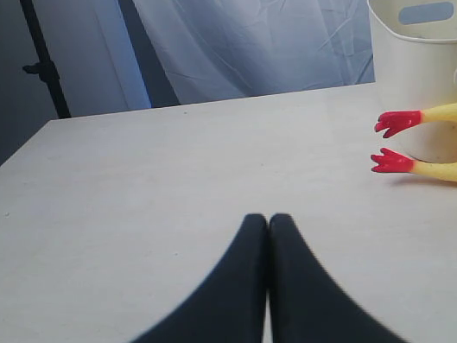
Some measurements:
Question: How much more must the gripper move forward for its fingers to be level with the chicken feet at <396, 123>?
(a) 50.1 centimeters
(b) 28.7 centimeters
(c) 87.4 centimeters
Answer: (b) 28.7 centimeters

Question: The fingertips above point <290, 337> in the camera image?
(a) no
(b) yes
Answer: (b) yes

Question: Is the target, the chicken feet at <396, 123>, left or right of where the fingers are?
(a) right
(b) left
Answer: (a) right

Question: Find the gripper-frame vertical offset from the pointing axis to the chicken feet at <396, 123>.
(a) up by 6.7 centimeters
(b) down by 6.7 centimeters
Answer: (b) down by 6.7 centimeters

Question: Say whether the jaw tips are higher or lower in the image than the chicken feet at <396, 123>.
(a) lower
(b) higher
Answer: (a) lower

